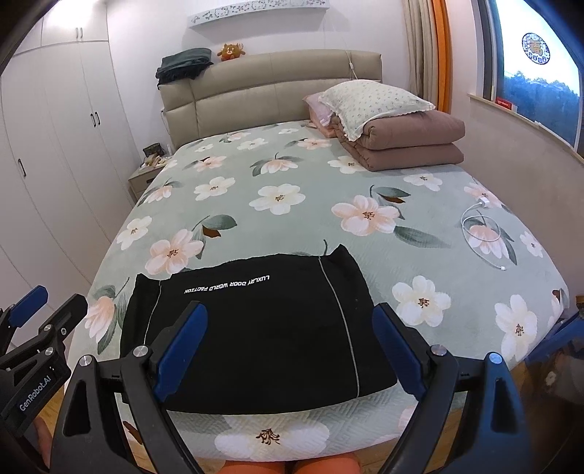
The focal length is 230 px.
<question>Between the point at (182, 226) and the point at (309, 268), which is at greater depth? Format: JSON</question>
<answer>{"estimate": "point at (182, 226)"}</answer>
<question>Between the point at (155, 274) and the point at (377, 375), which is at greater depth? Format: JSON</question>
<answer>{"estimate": "point at (155, 274)"}</answer>
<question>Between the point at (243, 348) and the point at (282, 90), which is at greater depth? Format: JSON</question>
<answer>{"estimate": "point at (282, 90)"}</answer>
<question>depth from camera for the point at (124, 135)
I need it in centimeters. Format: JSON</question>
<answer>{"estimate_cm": 156.6}</answer>
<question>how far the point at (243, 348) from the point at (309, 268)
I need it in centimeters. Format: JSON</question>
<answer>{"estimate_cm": 21.7}</answer>
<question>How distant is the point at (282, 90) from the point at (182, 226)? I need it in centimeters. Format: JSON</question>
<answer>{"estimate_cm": 138.7}</answer>
